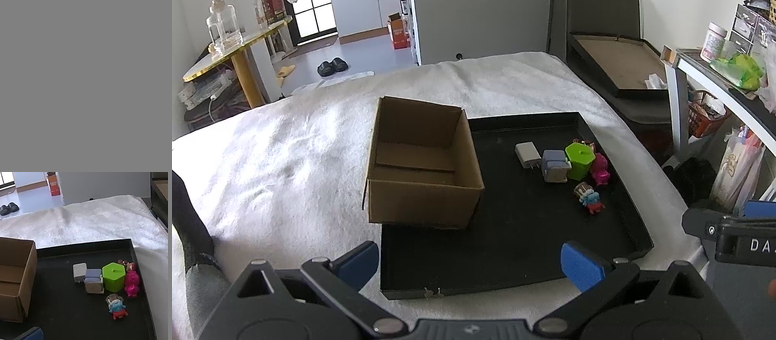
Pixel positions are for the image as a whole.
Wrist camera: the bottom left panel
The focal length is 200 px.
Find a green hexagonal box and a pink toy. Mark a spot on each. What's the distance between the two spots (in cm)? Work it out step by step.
Green hexagonal box: pixel (114, 277), depth ≈ 45.6 cm
Pink toy: pixel (132, 283), depth ≈ 46.4 cm
Difference in the image plane ≈ 4.5 cm
Depth difference = 46.4 - 45.6 = 0.8 cm
Distance = √(difference in the image plane² + depth difference²) = √(4.5² + 0.8²) = 4.6 cm
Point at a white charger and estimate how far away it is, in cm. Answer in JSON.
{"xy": [80, 272], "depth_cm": 51.6}
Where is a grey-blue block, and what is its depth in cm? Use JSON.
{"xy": [94, 280], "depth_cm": 46.1}
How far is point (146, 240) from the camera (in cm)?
63.3
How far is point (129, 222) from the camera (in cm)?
72.4
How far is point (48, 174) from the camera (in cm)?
216.5
